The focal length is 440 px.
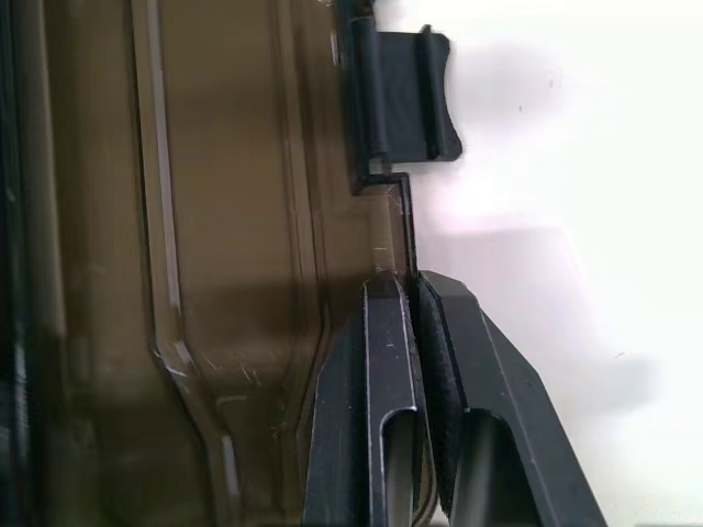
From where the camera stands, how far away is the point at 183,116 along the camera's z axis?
3.98 inches

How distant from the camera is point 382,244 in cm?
10.3

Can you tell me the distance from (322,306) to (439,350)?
3.9cm

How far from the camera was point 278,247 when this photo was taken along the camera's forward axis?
0.102 meters

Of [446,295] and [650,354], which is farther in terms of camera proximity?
[650,354]

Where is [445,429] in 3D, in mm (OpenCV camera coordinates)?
(15, 25, 64)

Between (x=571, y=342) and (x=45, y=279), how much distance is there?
0.432 feet

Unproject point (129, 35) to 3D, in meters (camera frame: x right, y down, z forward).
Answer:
(-0.051, -0.054, 0.101)

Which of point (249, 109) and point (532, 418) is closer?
point (532, 418)

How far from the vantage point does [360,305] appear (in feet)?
0.268

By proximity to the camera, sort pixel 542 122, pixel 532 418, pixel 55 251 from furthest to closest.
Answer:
1. pixel 542 122
2. pixel 55 251
3. pixel 532 418

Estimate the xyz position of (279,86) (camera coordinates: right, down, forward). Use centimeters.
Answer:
(-1.6, -4.3, 10.5)

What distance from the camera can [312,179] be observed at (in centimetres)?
10.3

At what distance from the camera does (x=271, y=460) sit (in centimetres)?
9.5

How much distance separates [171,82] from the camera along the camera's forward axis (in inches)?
3.99

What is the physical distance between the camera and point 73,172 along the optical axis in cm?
9.5

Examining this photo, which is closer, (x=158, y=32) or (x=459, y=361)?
(x=459, y=361)

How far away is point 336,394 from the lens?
0.210 ft

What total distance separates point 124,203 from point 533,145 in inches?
4.34

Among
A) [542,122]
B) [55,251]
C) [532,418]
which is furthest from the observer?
[542,122]

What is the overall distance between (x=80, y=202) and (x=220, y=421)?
5.7cm

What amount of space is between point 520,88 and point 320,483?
0.121 meters
